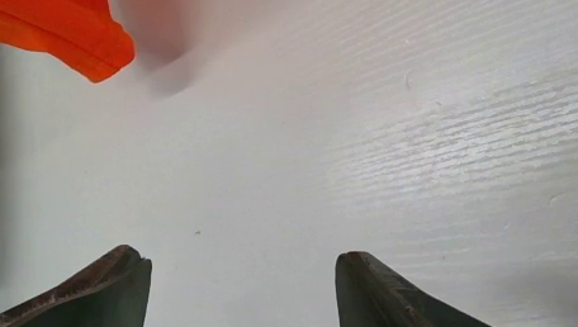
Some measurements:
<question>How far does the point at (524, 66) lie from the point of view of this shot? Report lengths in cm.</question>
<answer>21.0 centimeters</answer>
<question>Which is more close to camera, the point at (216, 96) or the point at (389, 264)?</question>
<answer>The point at (389, 264)</answer>
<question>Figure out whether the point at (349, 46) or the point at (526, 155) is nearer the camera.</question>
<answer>The point at (526, 155)</answer>
